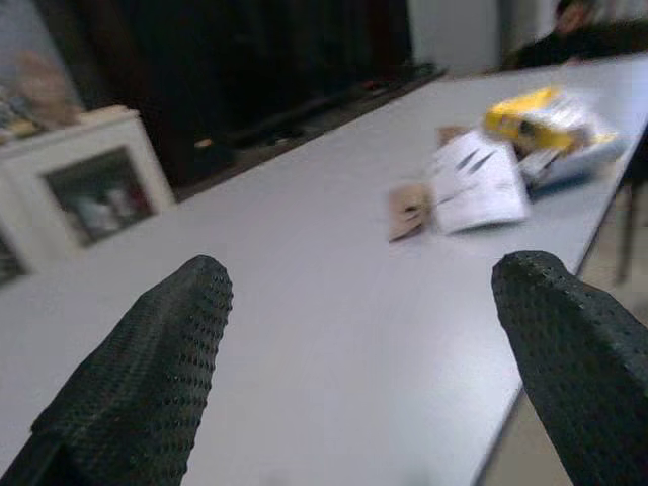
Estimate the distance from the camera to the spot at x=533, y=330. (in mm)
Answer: The depth is 83 millimetres.
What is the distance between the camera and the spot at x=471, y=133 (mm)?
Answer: That's 487 millimetres.
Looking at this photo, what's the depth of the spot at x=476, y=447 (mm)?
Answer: About 237 millimetres.
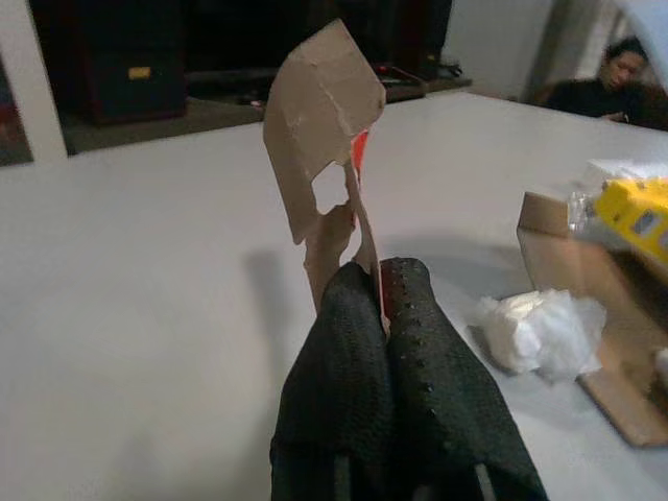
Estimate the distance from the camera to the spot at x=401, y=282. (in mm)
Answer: The depth is 82 millimetres.
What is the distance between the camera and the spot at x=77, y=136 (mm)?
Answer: That's 868 millimetres.
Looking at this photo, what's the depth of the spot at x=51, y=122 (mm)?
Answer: About 810 millimetres.
